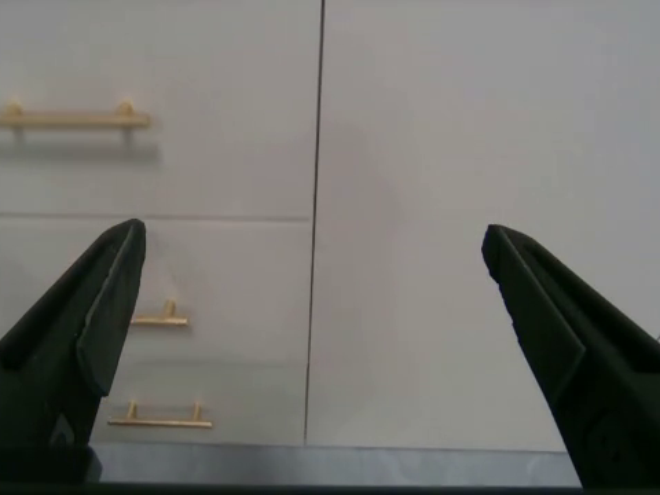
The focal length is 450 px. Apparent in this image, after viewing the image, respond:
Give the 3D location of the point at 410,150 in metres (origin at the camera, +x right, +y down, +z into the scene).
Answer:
(0.061, -0.074, 0.351)

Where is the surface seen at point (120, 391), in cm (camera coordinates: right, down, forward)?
(-27.6, 19.0, 56.4)

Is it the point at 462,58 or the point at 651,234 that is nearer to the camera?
the point at 462,58

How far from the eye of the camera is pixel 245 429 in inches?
24.94

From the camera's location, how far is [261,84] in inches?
12.14

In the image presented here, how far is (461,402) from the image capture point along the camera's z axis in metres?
0.60

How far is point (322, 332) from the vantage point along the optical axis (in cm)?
49.3

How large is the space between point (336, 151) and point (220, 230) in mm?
125

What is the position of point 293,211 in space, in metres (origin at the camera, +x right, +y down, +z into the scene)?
(-0.032, -0.031, 0.383)

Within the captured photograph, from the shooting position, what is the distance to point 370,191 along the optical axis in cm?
37.5

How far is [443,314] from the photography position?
1.592 feet

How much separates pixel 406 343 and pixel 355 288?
11.1cm

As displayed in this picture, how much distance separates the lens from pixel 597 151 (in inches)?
14.37

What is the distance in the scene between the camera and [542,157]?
1.196 ft

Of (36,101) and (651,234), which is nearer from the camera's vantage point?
(36,101)

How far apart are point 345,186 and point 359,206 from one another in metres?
0.03

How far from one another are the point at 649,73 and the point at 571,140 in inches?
2.37

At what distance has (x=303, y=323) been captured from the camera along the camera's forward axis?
48.2 centimetres

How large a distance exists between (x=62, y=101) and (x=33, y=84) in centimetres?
2.1

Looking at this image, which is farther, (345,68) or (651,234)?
(651,234)

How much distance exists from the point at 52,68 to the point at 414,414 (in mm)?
569
